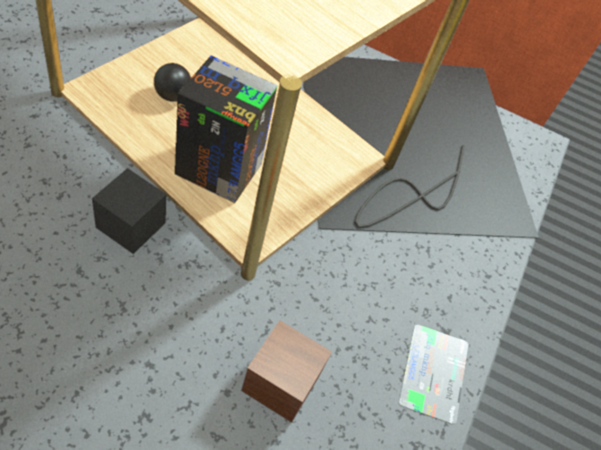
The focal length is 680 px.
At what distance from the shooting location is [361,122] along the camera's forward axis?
2.641ft

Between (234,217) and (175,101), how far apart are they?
16.1 cm

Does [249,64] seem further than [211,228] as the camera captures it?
Yes

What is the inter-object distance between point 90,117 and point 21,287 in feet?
0.694

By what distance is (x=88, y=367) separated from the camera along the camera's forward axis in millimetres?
579

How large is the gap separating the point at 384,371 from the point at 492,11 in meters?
0.743

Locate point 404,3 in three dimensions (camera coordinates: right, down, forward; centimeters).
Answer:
(8.1, -17.2, 52.6)

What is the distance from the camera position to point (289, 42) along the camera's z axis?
0.476 m

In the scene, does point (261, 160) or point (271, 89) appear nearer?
point (271, 89)

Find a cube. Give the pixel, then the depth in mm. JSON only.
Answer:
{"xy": [130, 210], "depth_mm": 621}

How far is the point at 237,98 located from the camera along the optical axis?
61.5 cm

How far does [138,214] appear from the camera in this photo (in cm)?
61.9

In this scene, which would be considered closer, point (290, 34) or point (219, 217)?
point (290, 34)

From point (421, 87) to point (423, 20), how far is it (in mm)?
587

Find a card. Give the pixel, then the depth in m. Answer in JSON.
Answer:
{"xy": [434, 374], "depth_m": 0.634}

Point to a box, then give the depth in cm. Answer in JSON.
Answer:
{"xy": [223, 127], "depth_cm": 61.5}

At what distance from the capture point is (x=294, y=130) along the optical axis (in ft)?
2.519

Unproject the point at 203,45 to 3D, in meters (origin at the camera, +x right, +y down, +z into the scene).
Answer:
(-0.119, -0.219, 0.822)

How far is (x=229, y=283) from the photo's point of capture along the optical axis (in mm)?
651

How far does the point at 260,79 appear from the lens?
635 millimetres

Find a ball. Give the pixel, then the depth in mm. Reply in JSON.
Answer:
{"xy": [170, 80], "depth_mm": 727}
